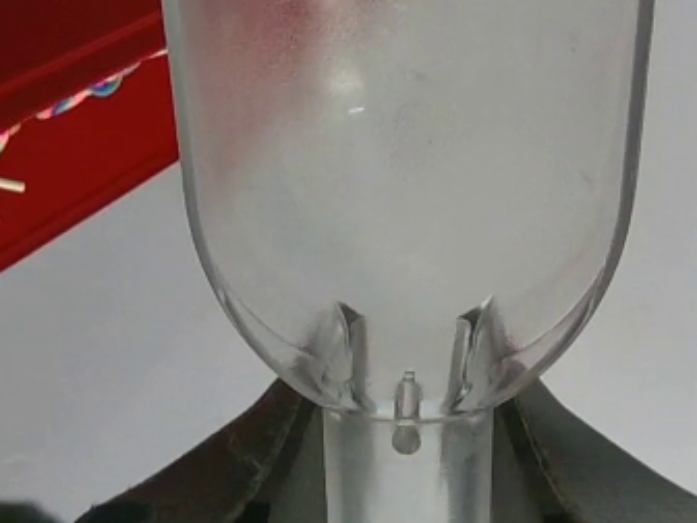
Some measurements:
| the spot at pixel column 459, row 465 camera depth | 11.2 cm |
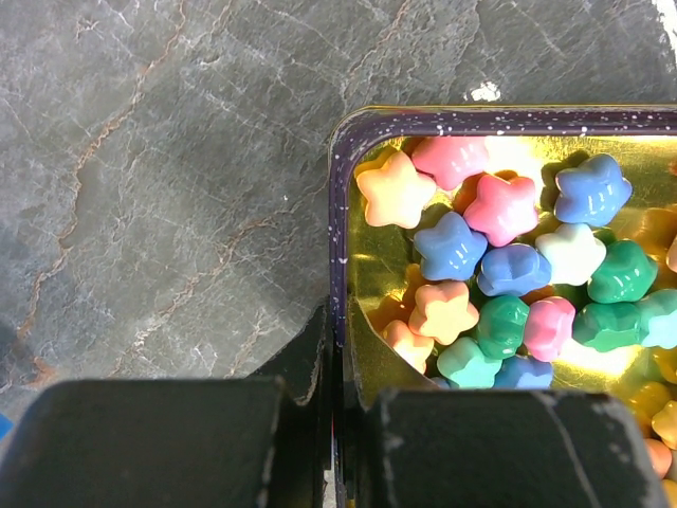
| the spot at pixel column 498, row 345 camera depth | 14.3 cm |
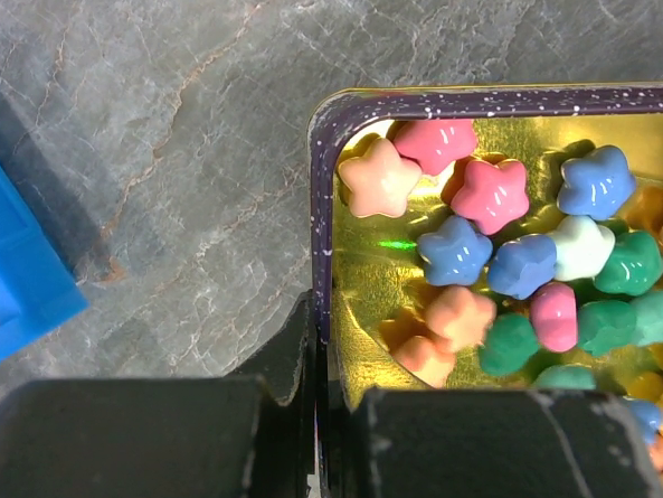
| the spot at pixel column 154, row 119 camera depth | 20.0 cm |
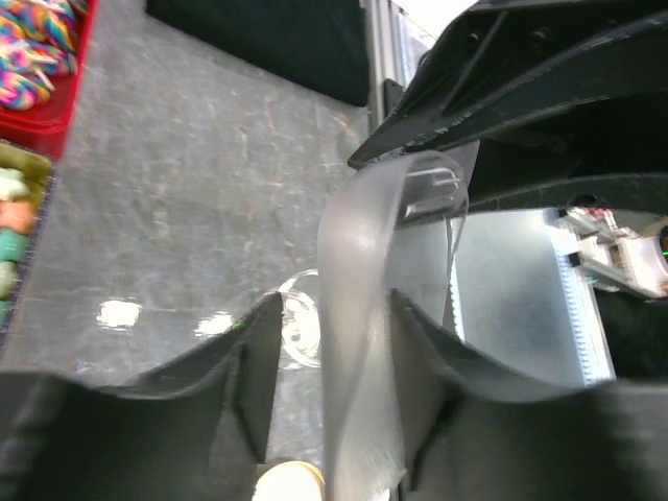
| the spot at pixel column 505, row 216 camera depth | 72.9 cm |
